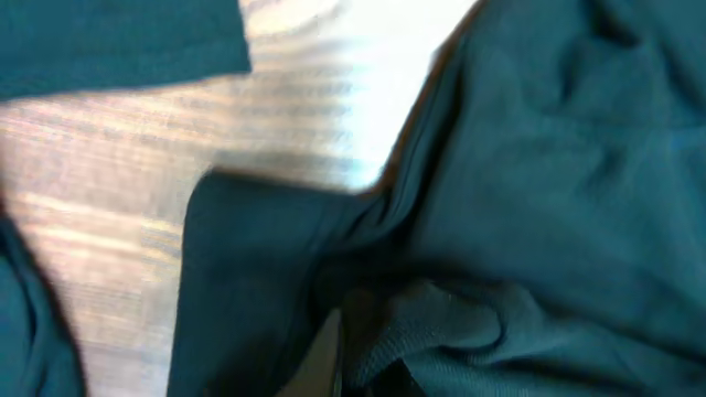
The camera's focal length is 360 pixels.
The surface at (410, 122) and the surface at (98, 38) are 14.7 centimeters apart.
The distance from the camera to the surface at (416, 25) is 16.8 centimeters.
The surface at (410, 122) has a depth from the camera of 17.5 centimeters.
